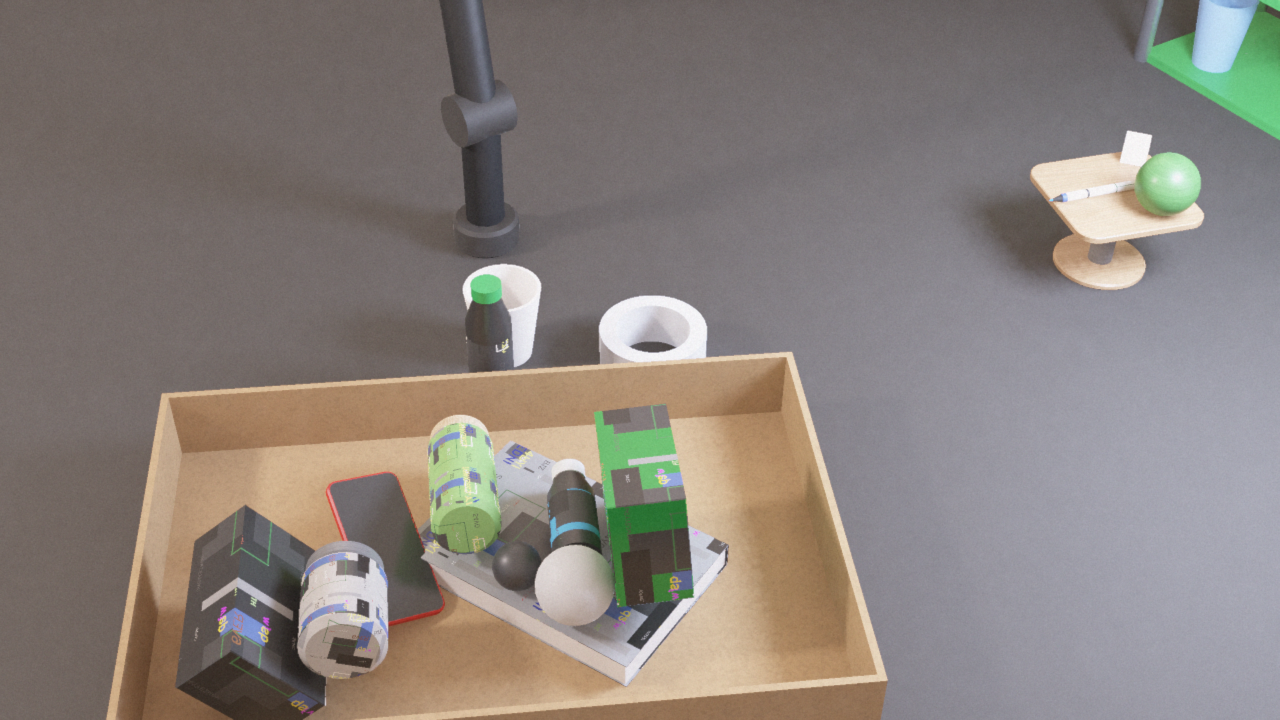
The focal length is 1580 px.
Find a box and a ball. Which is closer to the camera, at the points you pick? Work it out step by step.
Box: pixel (644, 506), depth ≈ 125.8 cm
Ball: pixel (1167, 184), depth ≈ 163.8 cm
Compare the depths: 125.8 < 163.8
Closer: box
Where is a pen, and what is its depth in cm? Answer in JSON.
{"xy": [1094, 191], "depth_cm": 170.3}
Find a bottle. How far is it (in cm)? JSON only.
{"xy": [572, 508], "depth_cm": 137.5}
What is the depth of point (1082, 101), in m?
2.043
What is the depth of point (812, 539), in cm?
144.8
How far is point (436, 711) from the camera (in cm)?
129.7
